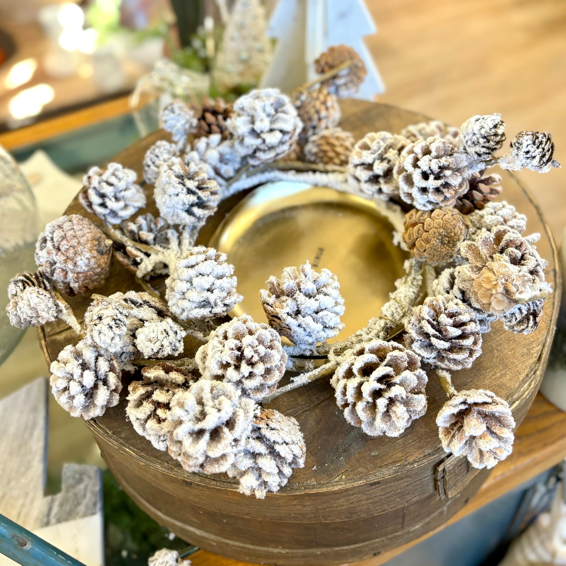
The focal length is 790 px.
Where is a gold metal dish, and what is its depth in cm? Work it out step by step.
Location: (315, 240)
Edges: (220, 225), (402, 267)
Apparent size = sqrt((402 - 220)^2 + (267 - 225)^2) = 187 px
Real size: about 10.8 cm
Depth = focal length * real size / apparent size = 790 * 10.8 / 187 = 45.6 cm
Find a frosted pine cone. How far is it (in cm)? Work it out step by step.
Location: (381, 388)
Edges: (358, 344), (402, 430)
Apparent size = sqrt((402 - 358)^2 + (430 - 344)^2) = 97 px
Real size: about 4.4 cm
Depth = focal length * real size / apparent size = 790 * 4.4 / 97 = 35.8 cm
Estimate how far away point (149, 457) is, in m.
0.374
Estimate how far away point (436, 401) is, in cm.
38.3
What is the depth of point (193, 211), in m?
0.408
